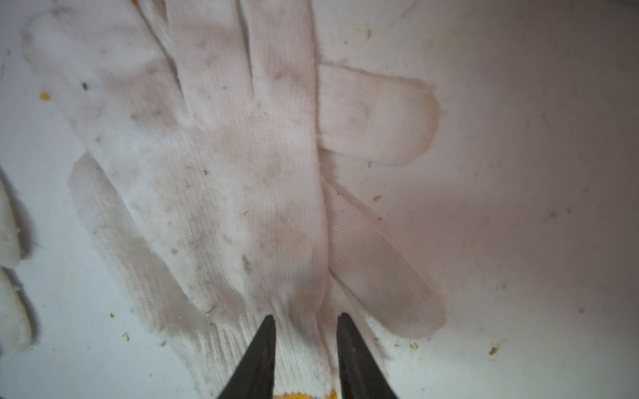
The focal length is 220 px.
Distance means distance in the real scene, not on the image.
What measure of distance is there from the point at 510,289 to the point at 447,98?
88 millimetres

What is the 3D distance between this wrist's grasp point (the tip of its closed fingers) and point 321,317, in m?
0.023

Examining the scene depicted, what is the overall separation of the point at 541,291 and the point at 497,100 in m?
0.084

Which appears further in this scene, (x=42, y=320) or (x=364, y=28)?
(x=42, y=320)

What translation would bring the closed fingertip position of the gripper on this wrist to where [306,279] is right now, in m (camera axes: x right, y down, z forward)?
(-0.002, -0.014, 0.013)

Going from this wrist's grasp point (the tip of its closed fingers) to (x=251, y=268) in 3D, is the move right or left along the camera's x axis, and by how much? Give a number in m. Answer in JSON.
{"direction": "left", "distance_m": 0.028}

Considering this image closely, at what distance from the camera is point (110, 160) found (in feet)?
0.326

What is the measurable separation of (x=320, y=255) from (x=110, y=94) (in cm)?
11.3

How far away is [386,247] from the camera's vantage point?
106 millimetres

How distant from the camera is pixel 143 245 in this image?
0.109m

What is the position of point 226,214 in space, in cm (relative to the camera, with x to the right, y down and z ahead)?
(-3.8, 0.7, 10.3)

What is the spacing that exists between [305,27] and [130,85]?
0.077 m

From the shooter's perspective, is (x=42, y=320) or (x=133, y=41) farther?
(x=42, y=320)

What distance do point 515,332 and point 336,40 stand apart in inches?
5.99

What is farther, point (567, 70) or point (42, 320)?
point (42, 320)

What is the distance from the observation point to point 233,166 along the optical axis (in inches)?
3.89

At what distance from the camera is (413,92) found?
0.321 feet

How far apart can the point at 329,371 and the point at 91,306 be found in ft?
0.483

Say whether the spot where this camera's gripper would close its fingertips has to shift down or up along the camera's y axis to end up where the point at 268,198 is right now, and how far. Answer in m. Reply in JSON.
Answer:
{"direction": "up", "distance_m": 0.051}

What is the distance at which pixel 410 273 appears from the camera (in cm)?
10.6

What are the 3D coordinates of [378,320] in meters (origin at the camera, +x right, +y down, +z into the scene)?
(0.036, 0.058, 0.114)

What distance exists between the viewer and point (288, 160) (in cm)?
9.9

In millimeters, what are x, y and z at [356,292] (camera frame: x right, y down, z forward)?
(24, 44, 112)

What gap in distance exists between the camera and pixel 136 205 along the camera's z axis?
102 millimetres

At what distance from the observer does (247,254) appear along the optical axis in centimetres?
10.5
